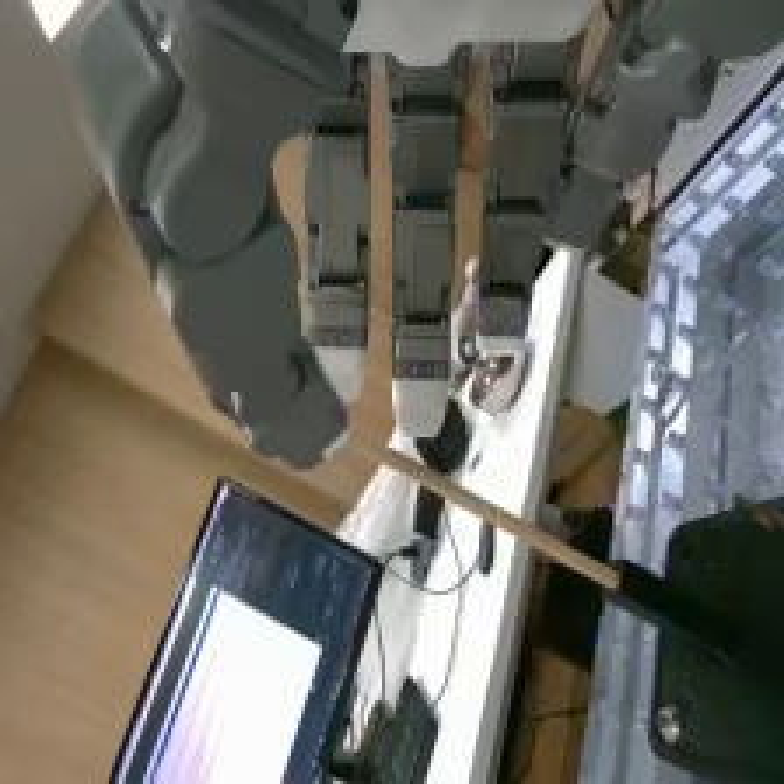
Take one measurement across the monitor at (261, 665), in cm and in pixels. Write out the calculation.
Real size ≈ 33.0 cm
Edges: (164, 629), (348, 697)
Size in the image = √((348 - 164)² + (697 - 629)²) = 196 px
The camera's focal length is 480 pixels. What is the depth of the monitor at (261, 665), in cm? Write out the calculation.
Depth = focal length · real size / size in the image = 480 · 33.0 / 196 = 80.8 cm
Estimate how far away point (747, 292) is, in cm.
22.7
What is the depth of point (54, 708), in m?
2.111
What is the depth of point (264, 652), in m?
0.815
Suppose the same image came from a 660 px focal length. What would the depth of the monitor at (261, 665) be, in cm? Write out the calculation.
Depth = focal length · real size / size in the image = 660 · 33.0 / 196 = 111.1 cm
